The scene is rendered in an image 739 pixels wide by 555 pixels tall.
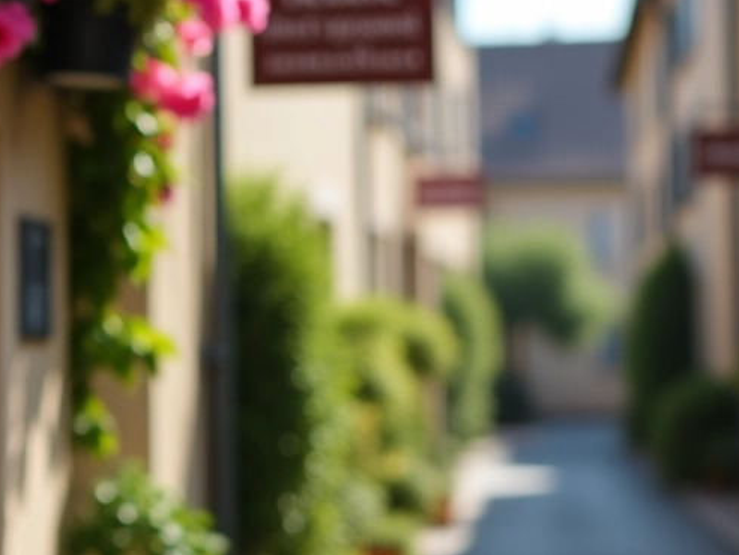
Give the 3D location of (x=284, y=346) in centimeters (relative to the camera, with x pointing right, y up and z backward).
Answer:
(-44, -36, -1070)

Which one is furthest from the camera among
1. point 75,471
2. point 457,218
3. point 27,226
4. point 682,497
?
point 457,218

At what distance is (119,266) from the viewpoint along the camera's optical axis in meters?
7.70

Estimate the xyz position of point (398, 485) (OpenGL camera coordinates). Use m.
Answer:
(0.22, -1.55, -15.54)

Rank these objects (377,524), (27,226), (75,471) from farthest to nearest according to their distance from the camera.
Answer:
1. (377,524)
2. (75,471)
3. (27,226)

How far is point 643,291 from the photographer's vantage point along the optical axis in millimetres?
29088

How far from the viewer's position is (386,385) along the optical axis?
14894 mm

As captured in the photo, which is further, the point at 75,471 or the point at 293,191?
the point at 293,191

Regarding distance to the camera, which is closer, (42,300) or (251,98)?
(42,300)

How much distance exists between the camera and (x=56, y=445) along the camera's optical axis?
7.47 metres

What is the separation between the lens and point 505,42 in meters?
61.7

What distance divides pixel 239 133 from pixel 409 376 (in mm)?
5964

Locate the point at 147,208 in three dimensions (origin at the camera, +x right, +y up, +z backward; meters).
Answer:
(-0.84, 0.26, -7.75)

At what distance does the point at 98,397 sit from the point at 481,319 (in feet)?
74.5

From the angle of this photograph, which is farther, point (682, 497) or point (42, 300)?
point (682, 497)

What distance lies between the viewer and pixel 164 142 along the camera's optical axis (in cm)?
774

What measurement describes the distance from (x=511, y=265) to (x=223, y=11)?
42.1 m

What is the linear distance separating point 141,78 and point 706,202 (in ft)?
61.4

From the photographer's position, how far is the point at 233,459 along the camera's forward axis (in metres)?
10.0

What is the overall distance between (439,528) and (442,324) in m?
2.06

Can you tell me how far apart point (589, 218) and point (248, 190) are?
150ft

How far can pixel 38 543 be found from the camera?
23.5 ft

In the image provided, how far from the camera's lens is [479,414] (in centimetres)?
2828
